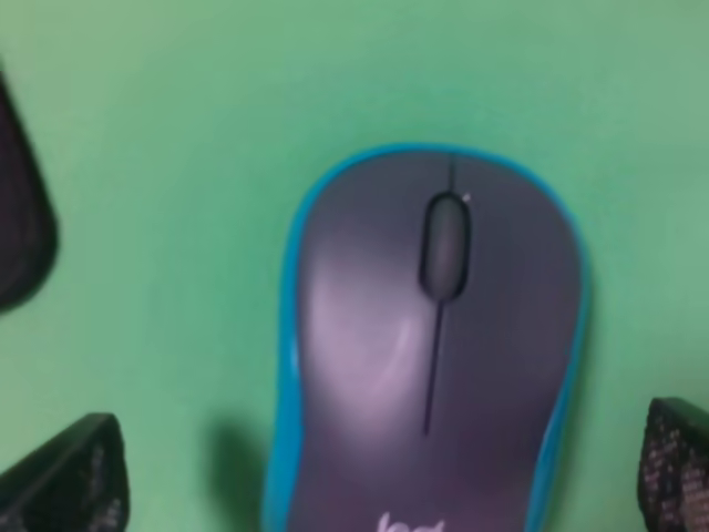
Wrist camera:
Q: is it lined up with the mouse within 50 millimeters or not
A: yes
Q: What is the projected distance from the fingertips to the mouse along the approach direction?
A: 11 millimeters
